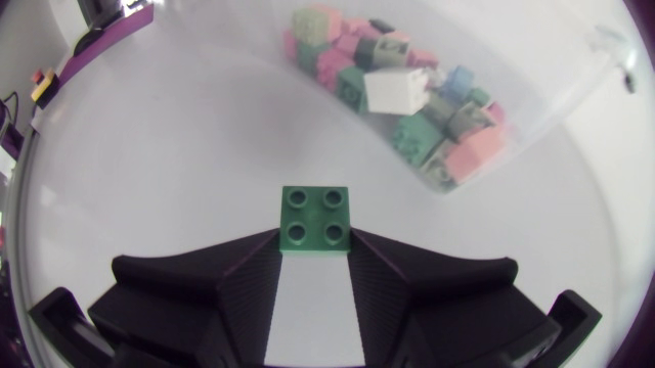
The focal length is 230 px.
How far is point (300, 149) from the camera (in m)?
0.182
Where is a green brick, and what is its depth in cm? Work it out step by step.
Location: (314, 217)
Endpoints: (280, 218), (349, 218)
Size in pixels = 349 - 280 = 69 px
Actual size ~ 3.0 cm
Distance = focal length * actual size / size in pixels = 230 * 3.0 / 69 = 10.0 cm
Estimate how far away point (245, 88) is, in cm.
21.6
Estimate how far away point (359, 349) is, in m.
0.112
